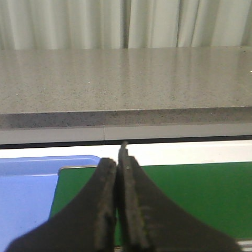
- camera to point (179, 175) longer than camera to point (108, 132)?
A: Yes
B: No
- B: No
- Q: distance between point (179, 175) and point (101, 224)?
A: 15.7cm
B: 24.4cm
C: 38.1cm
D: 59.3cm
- C: 38.1cm
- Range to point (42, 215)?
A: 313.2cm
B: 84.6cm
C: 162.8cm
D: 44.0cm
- D: 44.0cm
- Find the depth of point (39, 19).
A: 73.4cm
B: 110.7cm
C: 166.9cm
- B: 110.7cm
